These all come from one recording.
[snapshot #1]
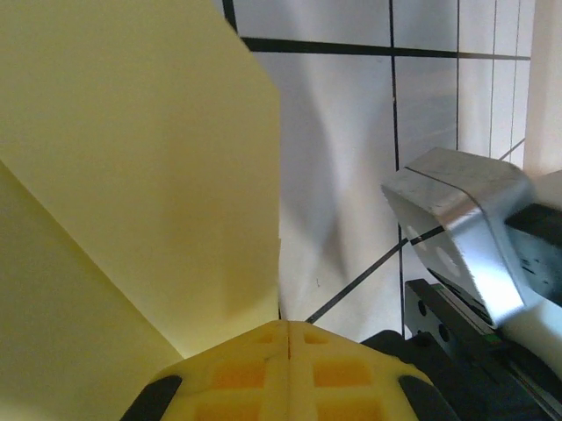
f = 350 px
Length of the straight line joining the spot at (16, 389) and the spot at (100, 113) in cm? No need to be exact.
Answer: 6 cm
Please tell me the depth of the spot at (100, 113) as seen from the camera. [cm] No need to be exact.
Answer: 7 cm
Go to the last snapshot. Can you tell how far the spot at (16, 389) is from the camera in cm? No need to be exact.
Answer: 7 cm
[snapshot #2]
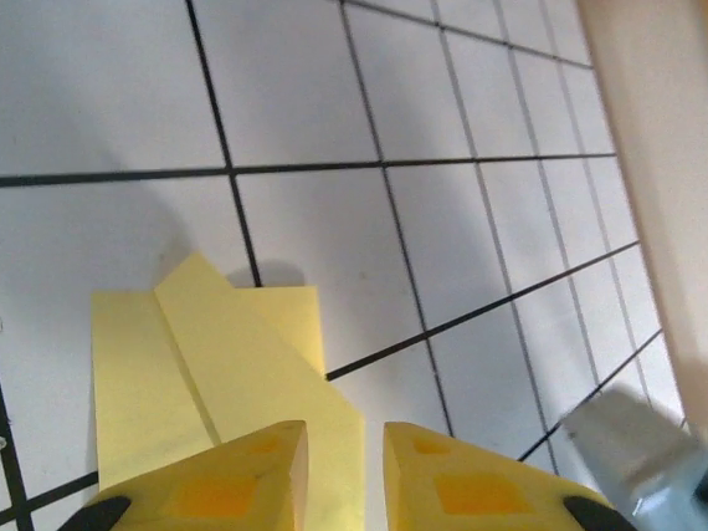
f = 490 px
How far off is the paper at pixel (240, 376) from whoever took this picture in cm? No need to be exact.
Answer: 20 cm
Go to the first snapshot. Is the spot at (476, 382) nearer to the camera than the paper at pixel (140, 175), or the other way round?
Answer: the paper at pixel (140, 175)
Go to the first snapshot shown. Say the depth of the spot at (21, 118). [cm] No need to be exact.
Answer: 6 cm
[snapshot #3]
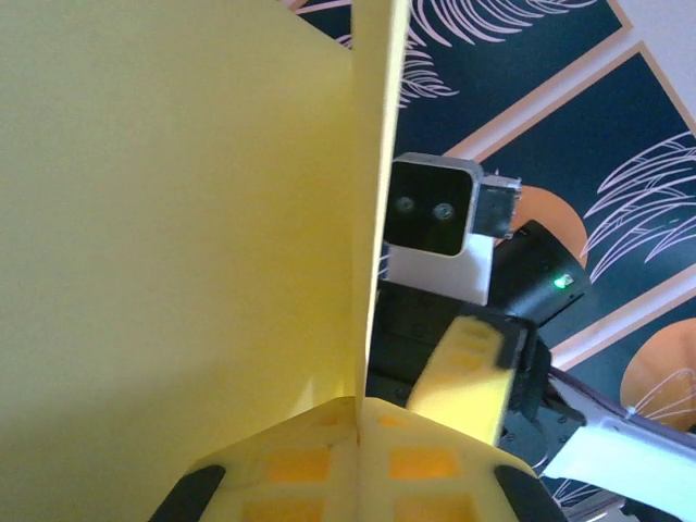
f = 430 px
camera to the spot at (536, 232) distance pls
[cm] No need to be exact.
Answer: 26 cm
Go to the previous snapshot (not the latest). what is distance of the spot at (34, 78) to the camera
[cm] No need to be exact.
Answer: 16 cm
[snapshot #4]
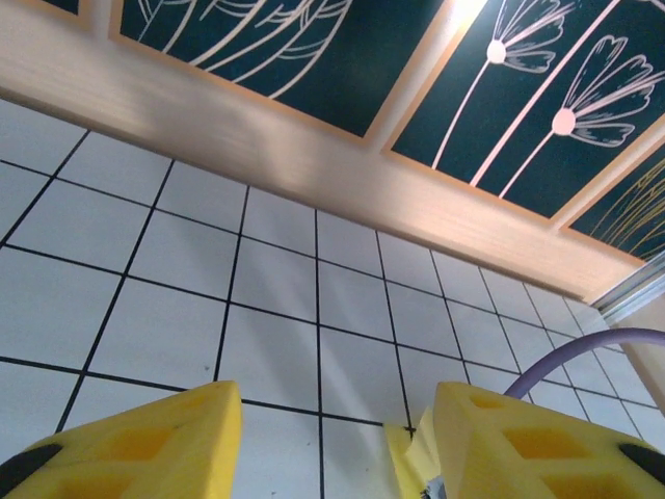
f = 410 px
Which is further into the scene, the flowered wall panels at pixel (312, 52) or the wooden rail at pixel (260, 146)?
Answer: the wooden rail
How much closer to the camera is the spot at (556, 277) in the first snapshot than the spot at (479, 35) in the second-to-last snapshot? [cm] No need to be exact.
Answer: 53 cm
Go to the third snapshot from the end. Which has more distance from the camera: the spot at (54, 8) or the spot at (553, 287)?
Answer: the spot at (553, 287)
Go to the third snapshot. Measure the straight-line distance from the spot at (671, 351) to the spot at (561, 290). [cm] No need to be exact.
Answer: 48 cm
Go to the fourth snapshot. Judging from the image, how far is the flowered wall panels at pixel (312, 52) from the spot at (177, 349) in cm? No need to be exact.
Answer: 35 cm
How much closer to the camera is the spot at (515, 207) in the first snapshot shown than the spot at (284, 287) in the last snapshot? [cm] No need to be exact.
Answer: 38 cm
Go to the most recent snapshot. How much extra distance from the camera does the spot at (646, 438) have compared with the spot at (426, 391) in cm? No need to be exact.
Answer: 13 cm
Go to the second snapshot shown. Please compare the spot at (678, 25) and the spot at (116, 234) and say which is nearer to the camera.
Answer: the spot at (116, 234)
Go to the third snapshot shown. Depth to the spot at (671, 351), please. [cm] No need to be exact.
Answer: 59 cm
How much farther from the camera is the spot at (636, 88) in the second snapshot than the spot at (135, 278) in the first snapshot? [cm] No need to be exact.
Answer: 50 cm
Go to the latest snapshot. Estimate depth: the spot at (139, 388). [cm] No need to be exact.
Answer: 32 cm
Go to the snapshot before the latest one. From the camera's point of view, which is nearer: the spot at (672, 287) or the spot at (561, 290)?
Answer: the spot at (561, 290)
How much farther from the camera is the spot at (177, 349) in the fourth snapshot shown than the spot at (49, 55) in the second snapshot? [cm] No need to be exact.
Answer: 19 cm
